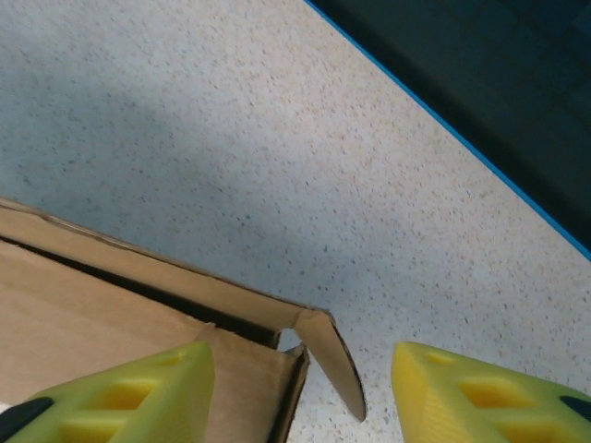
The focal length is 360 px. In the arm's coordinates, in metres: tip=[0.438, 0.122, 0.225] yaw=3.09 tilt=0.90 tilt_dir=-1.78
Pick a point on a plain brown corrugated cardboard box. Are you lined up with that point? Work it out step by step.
Plain brown corrugated cardboard box: at (90, 302)
Spot straight below the gripper: (279, 368)
Error right in the picture ≈ -0.070 m
Error up in the picture ≈ 0.022 m
Picture right, in the arm's axes = (cos(yaw), sin(yaw)) = (cos(3.09), sin(3.09)) = (-0.999, 0.052)
Picture up, in the arm's axes = (-sin(yaw), cos(yaw)) = (-0.052, -0.999)
Move = error right * picture right + error up * picture up = -0.070 * (-0.999, 0.052) + 0.022 * (-0.052, -0.999) = (0.069, -0.026) m
Target = tip + move = (0.438, 0.122) + (0.069, -0.026) = (0.507, 0.096) m
Length of the move = sqrt(0.069^2 + (-0.026)^2) = 0.074 m
Lined up (within 0.02 m)? 0.074 >= 0.02, so no
